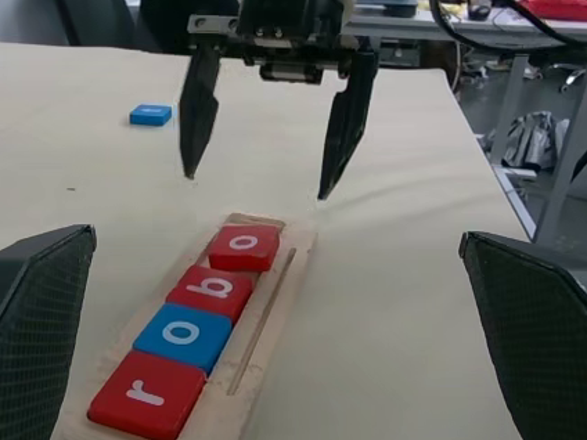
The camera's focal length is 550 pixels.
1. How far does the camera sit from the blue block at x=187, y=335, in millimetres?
238 mm.
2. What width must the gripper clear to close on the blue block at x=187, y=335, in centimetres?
3 cm.
